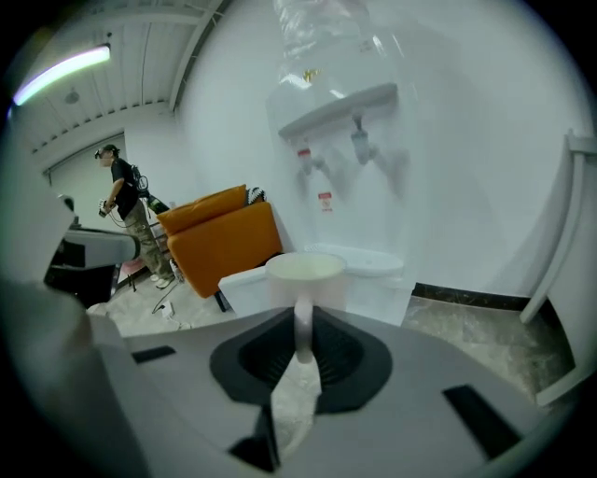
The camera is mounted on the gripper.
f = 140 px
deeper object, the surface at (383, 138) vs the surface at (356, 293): the surface at (356, 293)
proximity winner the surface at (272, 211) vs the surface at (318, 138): the surface at (318, 138)
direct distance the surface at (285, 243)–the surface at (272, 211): 26.2 cm
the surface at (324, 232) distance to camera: 35.7 cm
